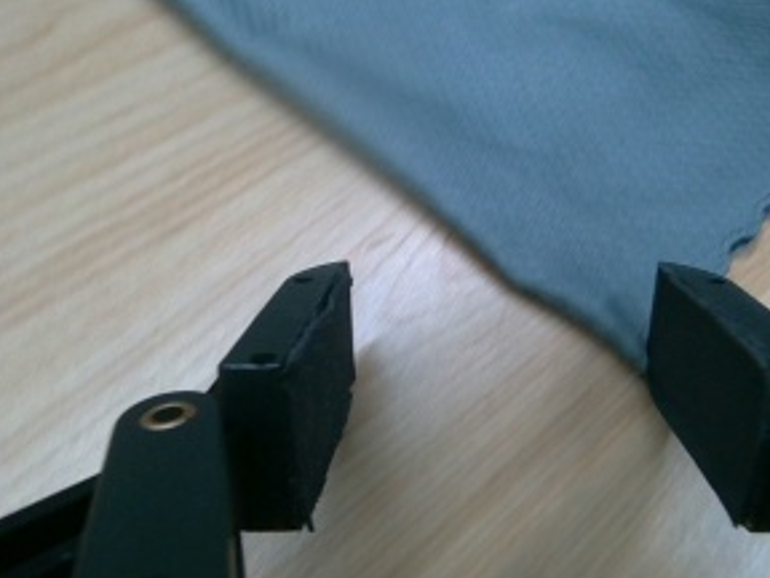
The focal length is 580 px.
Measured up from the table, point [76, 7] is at 0 millimetres.
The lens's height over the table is 104 millimetres.
